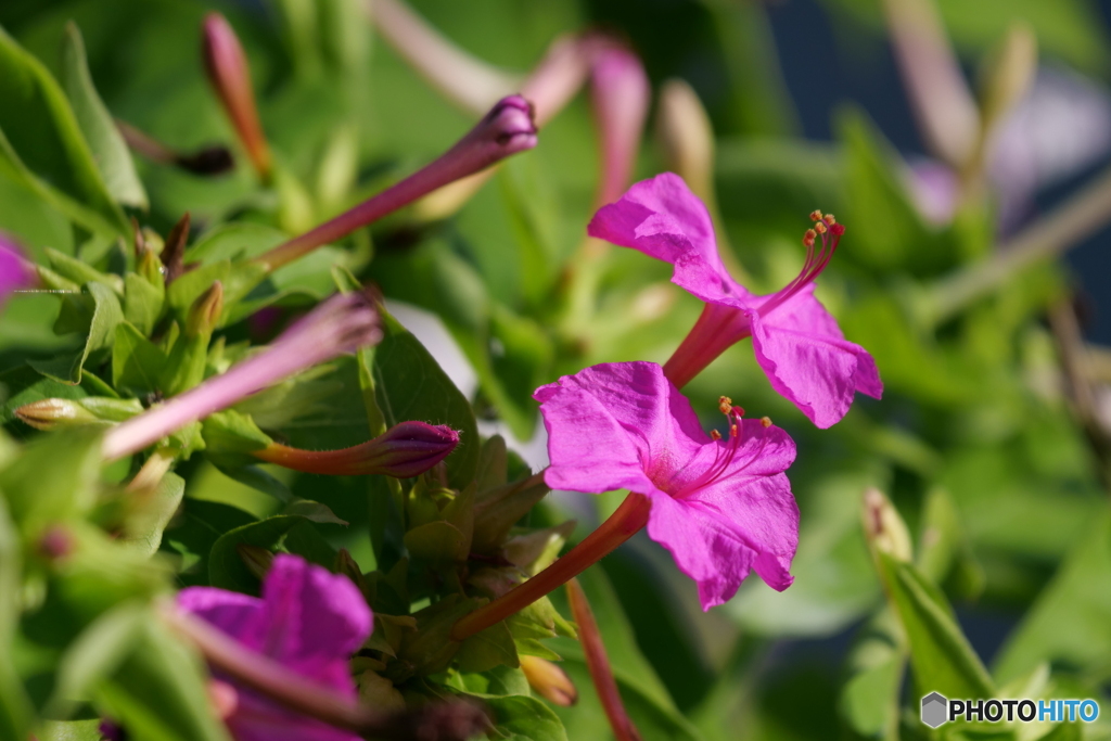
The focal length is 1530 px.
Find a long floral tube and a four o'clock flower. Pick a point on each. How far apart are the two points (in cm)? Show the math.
Long floral tube: at (434, 176), depth ≈ 18.0 cm
Four o'clock flower: at (665, 485), depth ≈ 16.3 cm
Offset in the image plane ≈ 4.4 cm
Depth offset = 18.0 - 16.3 = 1.7 cm
Straight-line distance = √(offset in the image plane² + depth offset²) = √(4.4² + 1.7²) = 4.7 cm
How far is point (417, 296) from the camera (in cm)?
23.9
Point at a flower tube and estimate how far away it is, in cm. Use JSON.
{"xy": [257, 370], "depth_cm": 15.3}
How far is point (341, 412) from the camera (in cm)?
17.7
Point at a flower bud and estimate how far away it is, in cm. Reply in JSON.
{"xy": [373, 454], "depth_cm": 15.8}
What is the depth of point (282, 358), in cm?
15.3
